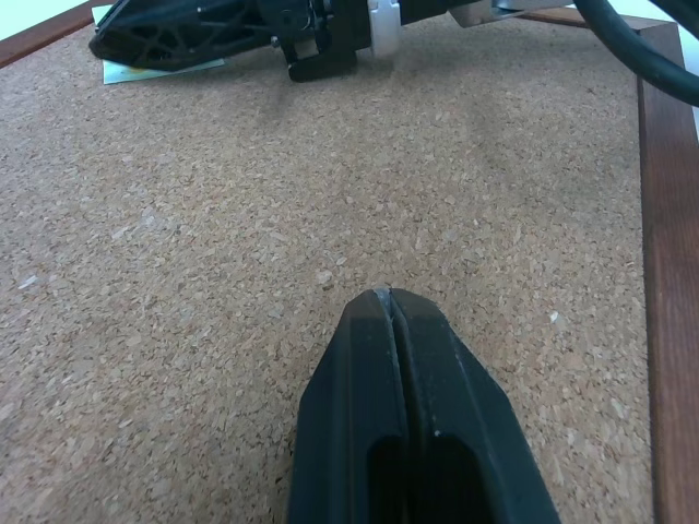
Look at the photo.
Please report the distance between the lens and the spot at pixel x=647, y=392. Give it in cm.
9.2 cm

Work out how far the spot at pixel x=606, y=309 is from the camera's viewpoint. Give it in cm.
10.6 cm

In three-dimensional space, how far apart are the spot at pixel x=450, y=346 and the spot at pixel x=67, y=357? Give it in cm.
8.5 cm

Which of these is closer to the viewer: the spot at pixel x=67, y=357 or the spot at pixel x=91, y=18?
The spot at pixel x=67, y=357

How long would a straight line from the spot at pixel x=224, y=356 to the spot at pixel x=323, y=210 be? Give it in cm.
5.2 cm

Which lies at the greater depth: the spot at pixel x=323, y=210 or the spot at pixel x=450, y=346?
The spot at pixel x=323, y=210

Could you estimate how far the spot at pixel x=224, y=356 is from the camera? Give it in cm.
9.8 cm

